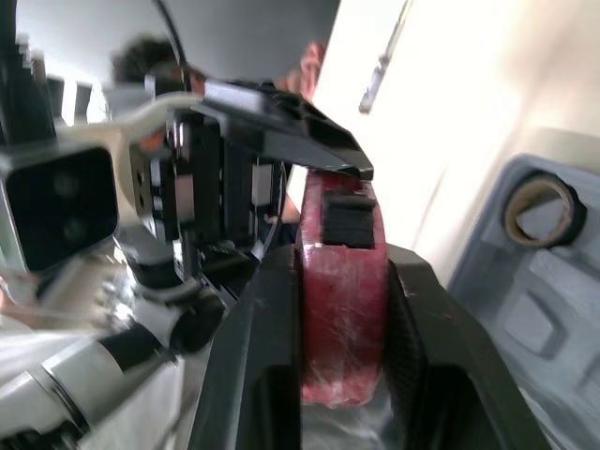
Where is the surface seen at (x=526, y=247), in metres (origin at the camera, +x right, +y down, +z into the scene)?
(0.129, 0.013, 0.209)

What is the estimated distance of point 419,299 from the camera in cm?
6.7

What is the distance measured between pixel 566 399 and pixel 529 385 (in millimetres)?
19

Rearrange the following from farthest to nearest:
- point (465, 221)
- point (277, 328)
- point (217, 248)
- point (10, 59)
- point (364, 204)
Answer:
point (465, 221)
point (217, 248)
point (10, 59)
point (364, 204)
point (277, 328)

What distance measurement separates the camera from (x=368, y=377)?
0.076 meters

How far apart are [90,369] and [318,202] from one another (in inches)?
11.59

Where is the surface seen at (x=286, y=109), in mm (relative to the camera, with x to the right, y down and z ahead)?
(-4, -33, 104)

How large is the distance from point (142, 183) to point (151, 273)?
0.491 ft

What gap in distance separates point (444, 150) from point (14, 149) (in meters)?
0.283

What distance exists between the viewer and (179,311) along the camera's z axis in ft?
1.014

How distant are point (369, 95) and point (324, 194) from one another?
398mm

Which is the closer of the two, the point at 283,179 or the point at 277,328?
the point at 277,328

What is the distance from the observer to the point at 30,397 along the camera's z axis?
0.845 feet

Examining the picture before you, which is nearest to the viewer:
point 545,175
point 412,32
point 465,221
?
point 545,175

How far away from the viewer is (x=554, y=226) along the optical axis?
0.191 metres

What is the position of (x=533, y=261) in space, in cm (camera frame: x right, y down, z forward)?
(12.9, 2.0, 20.1)

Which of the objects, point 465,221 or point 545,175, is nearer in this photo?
point 545,175

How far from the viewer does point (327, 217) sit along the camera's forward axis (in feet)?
0.256

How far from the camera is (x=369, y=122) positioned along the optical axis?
44.3cm

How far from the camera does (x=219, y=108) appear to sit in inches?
5.03

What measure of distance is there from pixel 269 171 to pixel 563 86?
0.184 meters

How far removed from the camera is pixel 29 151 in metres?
0.117
